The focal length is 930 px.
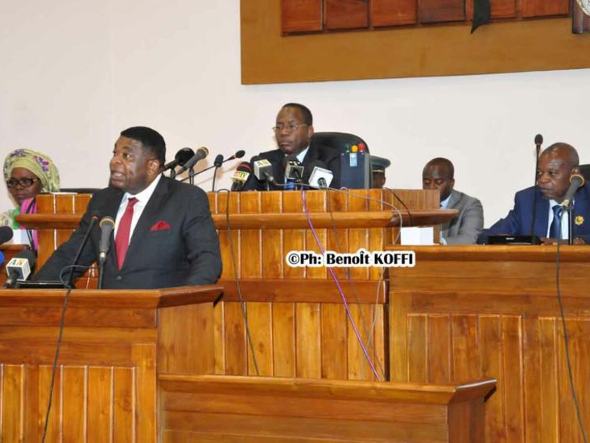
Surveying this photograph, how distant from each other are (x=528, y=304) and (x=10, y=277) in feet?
6.67

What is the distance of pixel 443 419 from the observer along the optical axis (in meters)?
2.71

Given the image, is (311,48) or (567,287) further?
(311,48)

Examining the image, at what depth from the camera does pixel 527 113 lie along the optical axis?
6.73 m

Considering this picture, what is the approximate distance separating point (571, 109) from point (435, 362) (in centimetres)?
337

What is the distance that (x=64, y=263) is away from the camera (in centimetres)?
407

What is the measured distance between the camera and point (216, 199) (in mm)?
4403

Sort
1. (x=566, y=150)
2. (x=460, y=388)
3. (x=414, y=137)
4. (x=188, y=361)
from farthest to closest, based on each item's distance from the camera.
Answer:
1. (x=414, y=137)
2. (x=566, y=150)
3. (x=188, y=361)
4. (x=460, y=388)

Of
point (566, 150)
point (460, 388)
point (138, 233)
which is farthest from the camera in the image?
point (566, 150)

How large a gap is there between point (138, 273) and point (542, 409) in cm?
174

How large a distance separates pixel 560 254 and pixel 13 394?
2147mm

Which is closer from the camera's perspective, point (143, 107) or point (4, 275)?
point (4, 275)

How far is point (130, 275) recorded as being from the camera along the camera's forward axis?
155 inches

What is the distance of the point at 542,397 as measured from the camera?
146 inches

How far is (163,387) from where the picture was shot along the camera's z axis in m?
3.02

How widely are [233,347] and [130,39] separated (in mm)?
4086

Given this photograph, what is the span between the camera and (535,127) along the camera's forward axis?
22.1 feet

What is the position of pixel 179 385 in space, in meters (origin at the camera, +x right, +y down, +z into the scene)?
(-0.37, 0.53, 3.00)

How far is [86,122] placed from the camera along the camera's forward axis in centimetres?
770

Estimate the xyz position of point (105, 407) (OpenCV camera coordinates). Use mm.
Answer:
(-619, 605, 3030)

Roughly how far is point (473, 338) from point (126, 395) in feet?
5.01

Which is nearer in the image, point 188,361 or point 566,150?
point 188,361

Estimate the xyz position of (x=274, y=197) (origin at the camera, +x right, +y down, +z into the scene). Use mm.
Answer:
(-96, -109, 4281)
